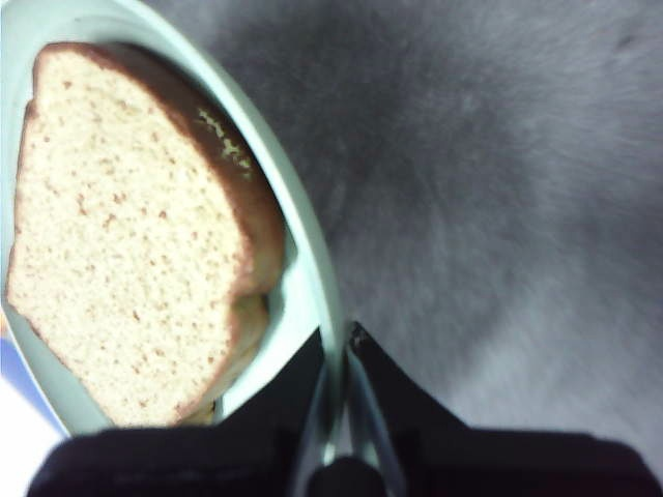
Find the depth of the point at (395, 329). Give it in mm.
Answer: 198 millimeters
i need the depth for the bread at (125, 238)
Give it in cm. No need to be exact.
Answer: 16 centimeters
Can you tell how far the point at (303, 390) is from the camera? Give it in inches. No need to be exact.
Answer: 4 inches
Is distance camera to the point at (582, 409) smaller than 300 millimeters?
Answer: yes
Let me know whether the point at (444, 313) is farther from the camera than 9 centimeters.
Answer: yes
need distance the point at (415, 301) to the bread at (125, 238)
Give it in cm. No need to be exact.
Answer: 11 centimeters
